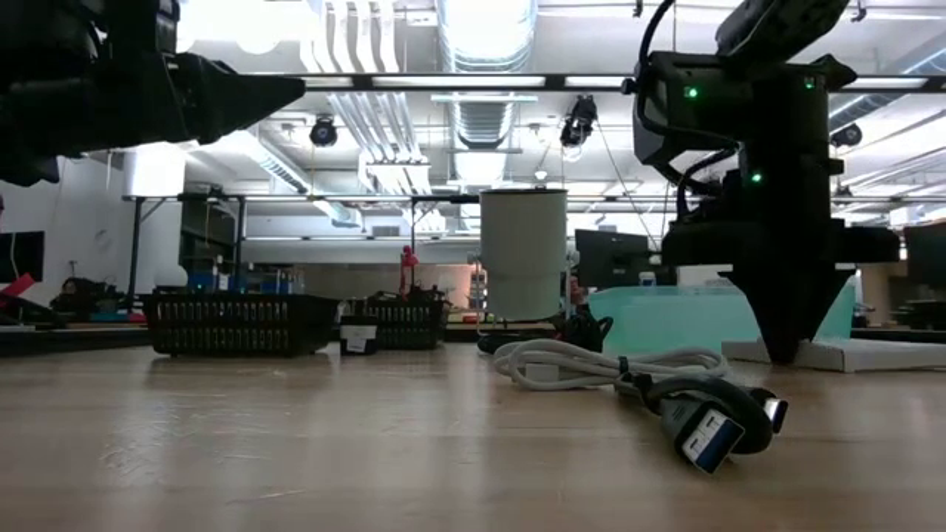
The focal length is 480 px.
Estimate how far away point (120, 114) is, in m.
0.361
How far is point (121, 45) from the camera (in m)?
0.352
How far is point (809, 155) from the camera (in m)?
0.318
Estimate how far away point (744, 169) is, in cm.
34.8
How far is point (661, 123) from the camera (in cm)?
31.9
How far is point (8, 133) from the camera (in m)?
0.350
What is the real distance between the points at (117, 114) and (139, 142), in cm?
2.9
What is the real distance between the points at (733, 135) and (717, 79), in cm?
3.9
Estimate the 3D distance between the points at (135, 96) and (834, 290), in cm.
48.0
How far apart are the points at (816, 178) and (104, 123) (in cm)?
51.0
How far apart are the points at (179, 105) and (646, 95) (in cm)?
31.6
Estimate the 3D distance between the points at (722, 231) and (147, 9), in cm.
42.4
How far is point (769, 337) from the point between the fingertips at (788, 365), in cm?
2.4
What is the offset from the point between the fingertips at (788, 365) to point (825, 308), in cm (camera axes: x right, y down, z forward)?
1.6, -4.3, -1.5
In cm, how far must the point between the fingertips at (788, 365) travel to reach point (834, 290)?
6.1
